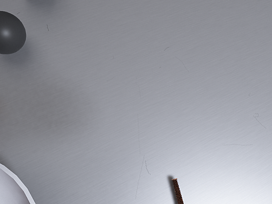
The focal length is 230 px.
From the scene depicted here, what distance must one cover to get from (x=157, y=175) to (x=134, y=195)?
3.0 cm

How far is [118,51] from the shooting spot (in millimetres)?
271

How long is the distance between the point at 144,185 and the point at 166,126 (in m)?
0.06

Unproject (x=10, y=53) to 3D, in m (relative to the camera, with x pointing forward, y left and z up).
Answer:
(0.243, 0.130, 0.050)

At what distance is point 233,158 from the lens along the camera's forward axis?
243 mm

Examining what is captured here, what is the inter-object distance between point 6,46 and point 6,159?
0.358ft

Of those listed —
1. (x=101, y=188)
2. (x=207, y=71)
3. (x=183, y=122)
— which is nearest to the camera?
(x=101, y=188)

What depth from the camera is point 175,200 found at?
0.734ft

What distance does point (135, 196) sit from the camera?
221 mm

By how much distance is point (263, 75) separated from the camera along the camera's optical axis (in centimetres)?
28.1

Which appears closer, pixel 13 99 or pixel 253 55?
pixel 13 99

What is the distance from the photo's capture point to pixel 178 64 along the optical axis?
0.899ft

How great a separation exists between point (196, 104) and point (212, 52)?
0.07 metres

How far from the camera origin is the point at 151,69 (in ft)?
0.88

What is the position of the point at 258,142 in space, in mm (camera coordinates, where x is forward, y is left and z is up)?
(252, -132, -43)

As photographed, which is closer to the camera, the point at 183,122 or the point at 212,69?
the point at 183,122

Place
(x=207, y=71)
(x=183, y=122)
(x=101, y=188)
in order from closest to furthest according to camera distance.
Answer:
1. (x=101, y=188)
2. (x=183, y=122)
3. (x=207, y=71)

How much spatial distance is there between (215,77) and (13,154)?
9.02 inches

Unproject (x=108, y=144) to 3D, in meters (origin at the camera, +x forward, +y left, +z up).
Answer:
(0.235, 0.027, -0.043)

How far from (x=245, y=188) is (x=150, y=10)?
230mm

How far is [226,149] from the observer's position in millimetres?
246

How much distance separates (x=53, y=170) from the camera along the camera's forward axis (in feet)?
0.73
